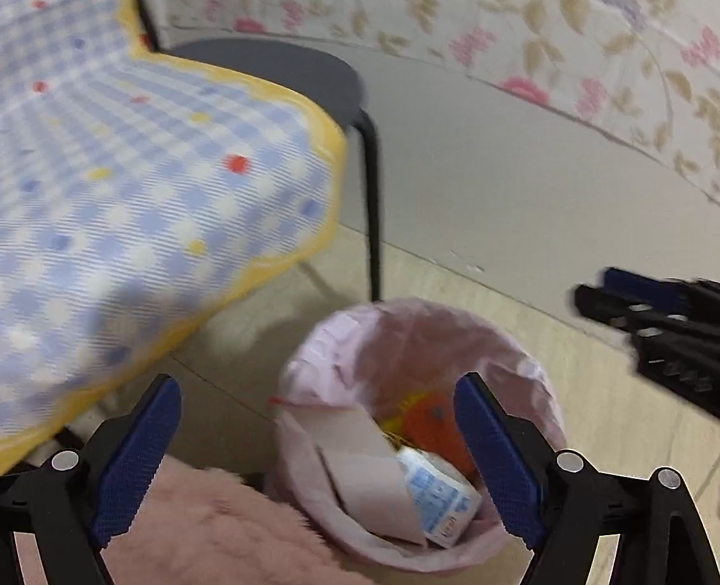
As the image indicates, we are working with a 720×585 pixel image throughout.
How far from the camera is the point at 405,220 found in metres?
0.784

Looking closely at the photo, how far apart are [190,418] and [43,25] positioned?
2.056 ft

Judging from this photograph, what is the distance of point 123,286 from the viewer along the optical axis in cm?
19.4

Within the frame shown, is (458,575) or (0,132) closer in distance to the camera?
(0,132)

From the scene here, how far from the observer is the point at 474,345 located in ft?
1.381

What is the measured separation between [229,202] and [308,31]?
511 mm

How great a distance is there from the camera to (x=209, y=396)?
2.001ft

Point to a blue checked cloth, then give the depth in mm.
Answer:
[56,198], 196 mm

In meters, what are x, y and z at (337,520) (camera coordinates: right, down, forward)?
(-0.013, 0.184, 0.280)

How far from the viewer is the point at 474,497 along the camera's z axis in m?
0.348

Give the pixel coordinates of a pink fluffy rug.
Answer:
[248, 575]

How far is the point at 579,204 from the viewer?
1.877ft

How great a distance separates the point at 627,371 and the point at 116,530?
92.6 centimetres

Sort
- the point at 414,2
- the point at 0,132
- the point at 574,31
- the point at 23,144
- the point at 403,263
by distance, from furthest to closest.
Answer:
the point at 403,263
the point at 414,2
the point at 574,31
the point at 0,132
the point at 23,144

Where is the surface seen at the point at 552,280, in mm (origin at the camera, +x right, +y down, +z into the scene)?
(379, -20, 709)

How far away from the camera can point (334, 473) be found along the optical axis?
352 mm

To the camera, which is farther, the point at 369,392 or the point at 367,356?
the point at 369,392

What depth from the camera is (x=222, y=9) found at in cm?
58.0

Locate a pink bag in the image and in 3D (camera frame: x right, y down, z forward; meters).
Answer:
[440, 345], at (0.091, 0.060, 0.437)

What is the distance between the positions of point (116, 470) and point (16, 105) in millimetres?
518
